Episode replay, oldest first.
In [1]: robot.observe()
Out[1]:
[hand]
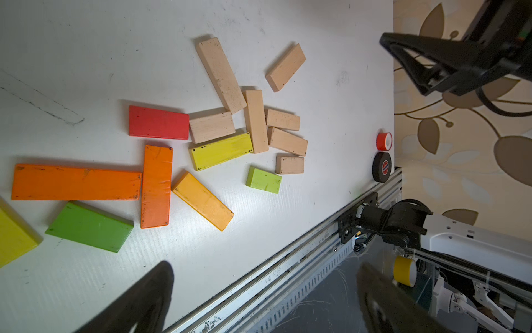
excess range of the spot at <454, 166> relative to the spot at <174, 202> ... 34 centimeters
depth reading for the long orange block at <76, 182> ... 17 centimeters
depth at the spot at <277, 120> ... 31 centimeters
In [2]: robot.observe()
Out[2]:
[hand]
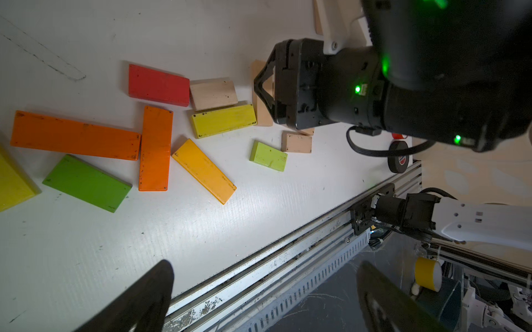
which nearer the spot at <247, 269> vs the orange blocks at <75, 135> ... the orange blocks at <75, 135>
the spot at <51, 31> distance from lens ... 17 centimeters
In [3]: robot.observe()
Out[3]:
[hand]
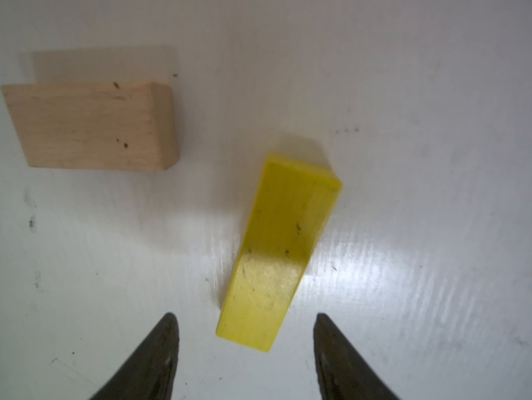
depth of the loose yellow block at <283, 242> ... 9 centimeters
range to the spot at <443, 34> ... 7 centimeters
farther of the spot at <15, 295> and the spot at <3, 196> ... the spot at <15, 295>
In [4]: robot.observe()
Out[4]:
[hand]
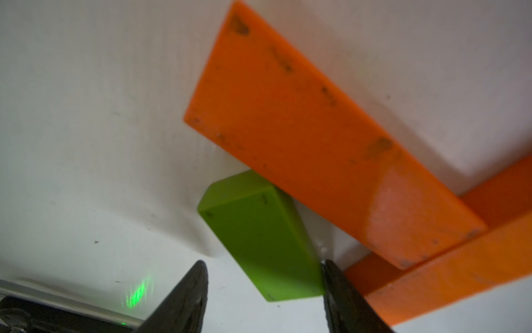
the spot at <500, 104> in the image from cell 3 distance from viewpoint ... 8 centimeters
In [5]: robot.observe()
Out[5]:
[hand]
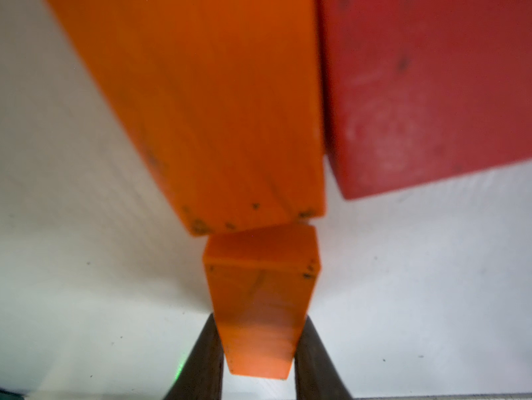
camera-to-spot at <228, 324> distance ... 7 centimeters
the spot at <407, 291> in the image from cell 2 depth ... 61 centimeters
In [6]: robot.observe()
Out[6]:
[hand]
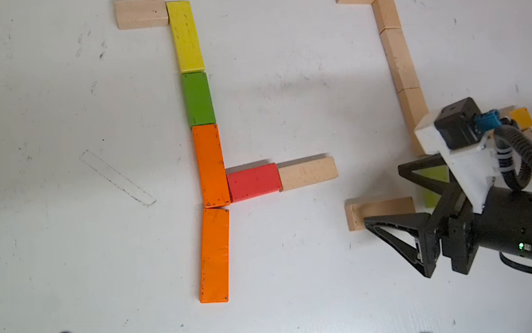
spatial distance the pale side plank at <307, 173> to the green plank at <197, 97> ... 15 centimeters
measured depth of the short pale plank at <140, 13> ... 39 centimeters
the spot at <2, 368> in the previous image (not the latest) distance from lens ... 16 centimeters
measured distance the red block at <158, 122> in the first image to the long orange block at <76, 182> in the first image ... 9 centimeters
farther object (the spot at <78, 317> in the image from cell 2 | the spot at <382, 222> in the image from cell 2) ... the spot at <382, 222> in the image from cell 2
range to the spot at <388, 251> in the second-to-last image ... 7 centimeters
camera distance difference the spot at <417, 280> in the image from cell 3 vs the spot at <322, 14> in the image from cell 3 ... 3 centimeters
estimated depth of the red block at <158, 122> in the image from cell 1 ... 21 centimeters
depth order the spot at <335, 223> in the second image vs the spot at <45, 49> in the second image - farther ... the spot at <335, 223> in the second image
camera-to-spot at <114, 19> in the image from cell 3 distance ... 7 centimeters
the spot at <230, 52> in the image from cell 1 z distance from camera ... 27 centimeters
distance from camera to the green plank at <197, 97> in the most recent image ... 38 centimeters
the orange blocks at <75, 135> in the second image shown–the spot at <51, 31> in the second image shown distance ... 9 centimeters
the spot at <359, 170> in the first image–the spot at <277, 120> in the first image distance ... 31 centimeters
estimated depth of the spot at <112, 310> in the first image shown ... 6 centimeters
